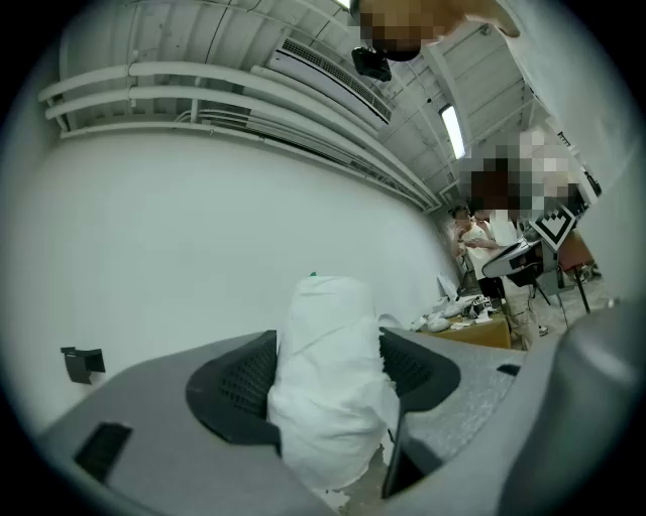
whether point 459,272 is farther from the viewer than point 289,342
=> Yes.
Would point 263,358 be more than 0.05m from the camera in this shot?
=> Yes.
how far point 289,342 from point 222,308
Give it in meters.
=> 0.68m.
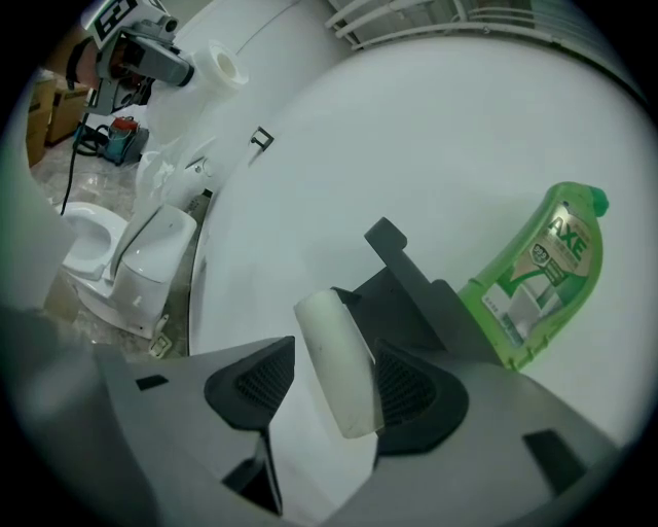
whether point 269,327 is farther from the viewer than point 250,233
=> No.
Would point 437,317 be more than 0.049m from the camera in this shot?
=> Yes.
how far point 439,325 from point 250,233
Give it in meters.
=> 0.49m.
